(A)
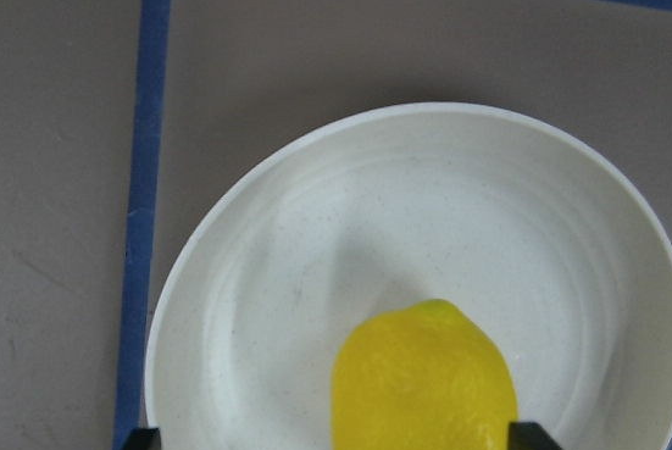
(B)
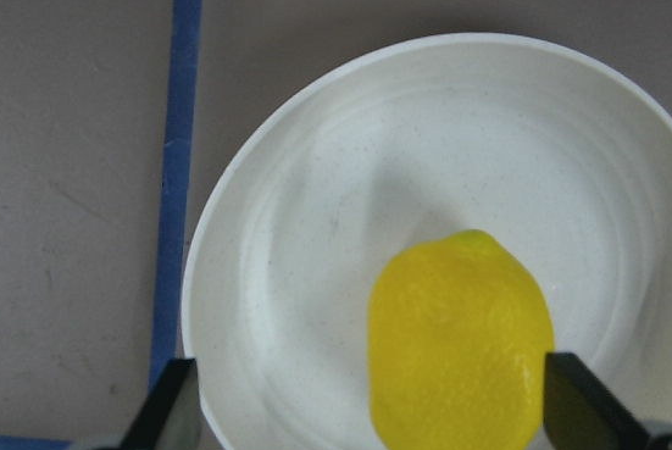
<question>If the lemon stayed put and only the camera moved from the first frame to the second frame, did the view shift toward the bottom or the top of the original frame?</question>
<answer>the bottom</answer>
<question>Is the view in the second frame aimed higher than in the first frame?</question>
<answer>no</answer>
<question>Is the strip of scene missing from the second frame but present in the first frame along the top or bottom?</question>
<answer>top</answer>
